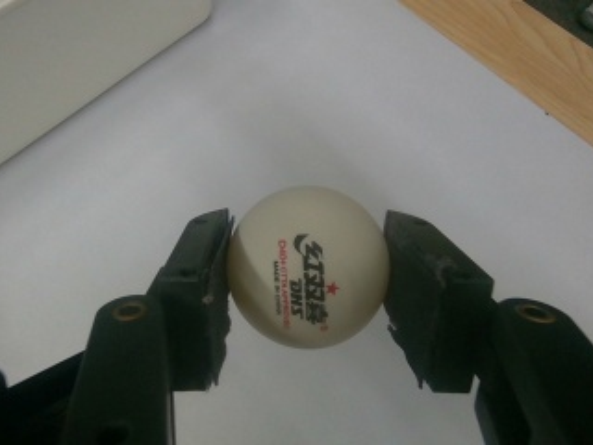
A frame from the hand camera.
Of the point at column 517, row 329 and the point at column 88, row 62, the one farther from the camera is the point at column 88, row 62.
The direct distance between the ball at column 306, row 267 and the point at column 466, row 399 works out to 19.4 cm.
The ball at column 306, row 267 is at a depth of 8.6 cm.
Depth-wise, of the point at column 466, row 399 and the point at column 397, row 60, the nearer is the point at column 466, row 399.
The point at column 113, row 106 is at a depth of 27.3 cm.
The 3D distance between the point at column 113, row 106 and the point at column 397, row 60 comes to 20.8 cm.
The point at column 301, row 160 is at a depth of 27.1 cm.
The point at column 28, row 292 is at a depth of 23.0 cm.
